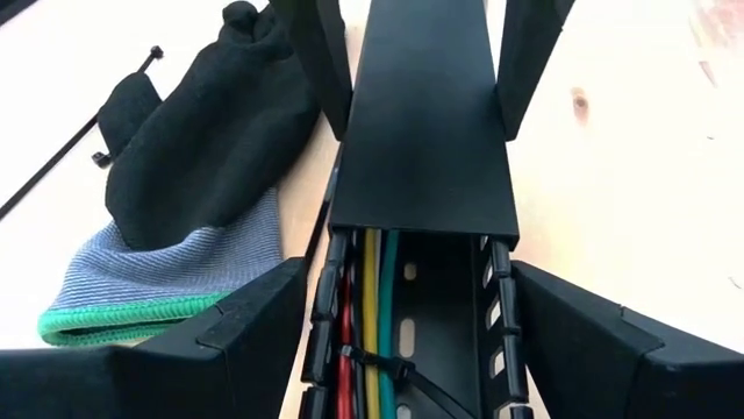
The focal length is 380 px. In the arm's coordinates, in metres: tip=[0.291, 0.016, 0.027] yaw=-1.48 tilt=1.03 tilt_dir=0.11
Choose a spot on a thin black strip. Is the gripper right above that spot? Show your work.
Thin black strip: at (390, 373)
Where the gripper would land: (408, 305)
Error right in the picture: about -0.007 m
Error up in the picture: about -0.022 m
Picture right, in the arm's axes = (cos(yaw), sin(yaw)) = (cos(-1.48), sin(-1.48)) = (0.091, -0.996)
Picture up, in the arm's axes = (-sin(yaw), cos(yaw)) = (0.996, 0.091)
Move = error right * picture right + error up * picture up = -0.007 * (0.091, -0.996) + (-0.022) * (0.996, 0.091) = (-0.023, 0.005) m
Target = tip + move = (0.291, 0.016) + (-0.023, 0.005) = (0.268, 0.021) m
Length of the move = sqrt((-0.023)^2 + 0.005^2) = 0.024 m
Lined up (within 0.02 m)? 0.024 >= 0.02, so no
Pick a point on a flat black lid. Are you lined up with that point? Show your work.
Flat black lid: at (424, 128)
Where the gripper would land: (408, 305)
Error right in the picture: about 0.007 m
Error up in the picture: about 0.042 m
Picture right, in the arm's axes = (cos(yaw), sin(yaw)) = (cos(-1.48), sin(-1.48)) = (0.091, -0.996)
Picture up, in the arm's axes = (-sin(yaw), cos(yaw)) = (0.996, 0.091)
Move = error right * picture right + error up * picture up = 0.007 * (0.091, -0.996) + 0.042 * (0.996, 0.091) = (0.042, -0.003) m
Target = tip + move = (0.291, 0.016) + (0.042, -0.003) = (0.333, 0.013) m
Length of the move = sqrt(0.042^2 + (-0.003)^2) = 0.042 m
Lined up (within 0.02 m)? 0.042 >= 0.02, so no
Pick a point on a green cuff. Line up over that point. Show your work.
Green cuff: at (128, 313)
Where the gripper would land: (408, 305)
Error right in the picture: about -0.087 m
Error up in the picture: about -0.005 m
Picture right, in the arm's axes = (cos(yaw), sin(yaw)) = (cos(-1.48), sin(-1.48)) = (0.091, -0.996)
Picture up, in the arm's axes = (-sin(yaw), cos(yaw)) = (0.996, 0.091)
Move = error right * picture right + error up * picture up = -0.087 * (0.091, -0.996) + (-0.005) * (0.996, 0.091) = (-0.013, 0.086) m
Target = tip + move = (0.291, 0.016) + (-0.013, 0.086) = (0.278, 0.102) m
Length of the move = sqrt((-0.013)^2 + 0.086^2) = 0.087 m
Lined up already (within 0.02 m)? 0.087 >= 0.02, so no
